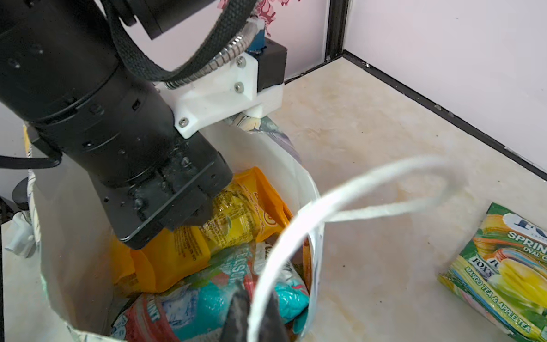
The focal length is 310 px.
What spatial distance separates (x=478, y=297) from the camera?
0.374 meters

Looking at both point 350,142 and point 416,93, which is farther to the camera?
point 416,93

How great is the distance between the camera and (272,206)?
0.958 ft

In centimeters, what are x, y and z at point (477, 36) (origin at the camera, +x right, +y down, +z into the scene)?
(32.8, -20.7, 50.3)

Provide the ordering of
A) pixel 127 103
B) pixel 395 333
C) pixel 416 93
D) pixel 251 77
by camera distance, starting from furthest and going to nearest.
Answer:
pixel 416 93, pixel 395 333, pixel 251 77, pixel 127 103

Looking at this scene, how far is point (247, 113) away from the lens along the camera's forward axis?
0.217m

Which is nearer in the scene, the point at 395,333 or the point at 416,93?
the point at 395,333

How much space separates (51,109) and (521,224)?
49.7cm

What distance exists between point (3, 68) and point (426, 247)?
45.5 cm

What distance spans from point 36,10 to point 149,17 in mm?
39

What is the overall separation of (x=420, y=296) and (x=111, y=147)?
37.8 cm

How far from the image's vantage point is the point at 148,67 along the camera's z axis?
0.131 metres

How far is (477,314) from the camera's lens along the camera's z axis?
1.259 feet

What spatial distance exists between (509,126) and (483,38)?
0.468 feet

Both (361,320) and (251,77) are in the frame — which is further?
(361,320)

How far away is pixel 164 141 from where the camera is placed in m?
0.172

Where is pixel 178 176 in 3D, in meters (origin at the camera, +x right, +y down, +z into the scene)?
(-0.053, 0.002, 0.169)

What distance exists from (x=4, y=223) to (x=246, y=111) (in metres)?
0.471

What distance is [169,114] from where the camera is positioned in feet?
0.581

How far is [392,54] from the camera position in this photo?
63.7 centimetres

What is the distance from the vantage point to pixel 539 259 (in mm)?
378

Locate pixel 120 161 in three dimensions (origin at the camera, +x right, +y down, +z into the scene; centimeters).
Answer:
(-8.0, -0.6, 15.6)

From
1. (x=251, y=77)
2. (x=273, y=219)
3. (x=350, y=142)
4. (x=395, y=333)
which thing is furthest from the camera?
(x=350, y=142)
